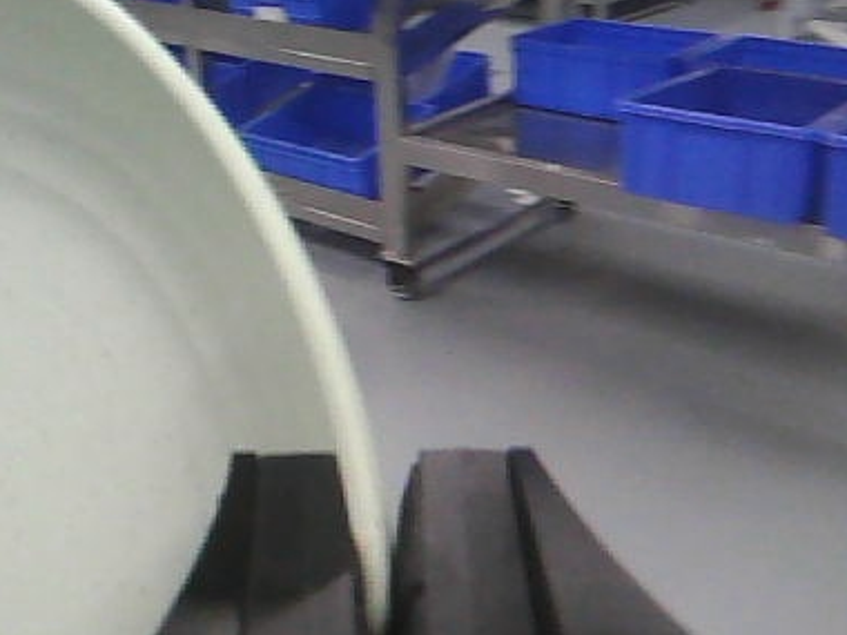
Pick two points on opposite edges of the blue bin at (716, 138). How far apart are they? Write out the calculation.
Real size ~ 33.0 cm
Endpoints: (622, 125), (820, 153)
Apparent size = sqrt((820 - 622)**2 + (153 - 125)**2) = 200 px
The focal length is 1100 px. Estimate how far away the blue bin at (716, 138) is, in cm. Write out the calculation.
Distance = focal length * real size / apparent size = 1100 * 33.0 / 200 = 181.5 cm
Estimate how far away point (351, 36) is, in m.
2.33
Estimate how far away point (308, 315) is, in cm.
13.5
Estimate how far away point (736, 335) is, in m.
2.25
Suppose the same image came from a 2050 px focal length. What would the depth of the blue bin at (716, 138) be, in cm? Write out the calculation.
Distance = focal length * real size / apparent size = 2050 * 33.0 / 200 = 338.2 cm
